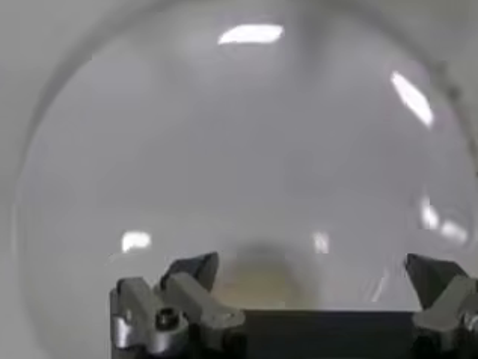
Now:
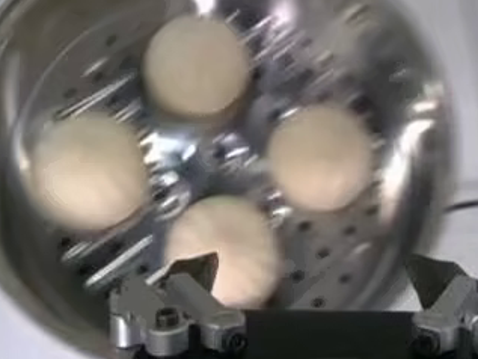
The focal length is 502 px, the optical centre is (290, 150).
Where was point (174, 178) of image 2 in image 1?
out of view
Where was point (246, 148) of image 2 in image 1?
out of view
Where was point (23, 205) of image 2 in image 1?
out of view
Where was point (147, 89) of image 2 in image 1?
out of view
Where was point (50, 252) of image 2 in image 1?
out of view
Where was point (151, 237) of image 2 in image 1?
out of view
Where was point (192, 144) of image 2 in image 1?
out of view
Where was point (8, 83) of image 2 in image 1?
out of view
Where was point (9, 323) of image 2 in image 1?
out of view
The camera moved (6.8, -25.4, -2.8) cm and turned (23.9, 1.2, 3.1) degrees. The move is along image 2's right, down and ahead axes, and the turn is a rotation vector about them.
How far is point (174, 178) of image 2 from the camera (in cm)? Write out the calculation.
Same point in image 1: out of view, so can't triangulate
Estimated depth ≈ 36.0 cm
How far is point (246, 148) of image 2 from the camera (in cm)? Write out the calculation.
Same point in image 1: out of view, so can't triangulate
Estimated depth ≈ 37.7 cm
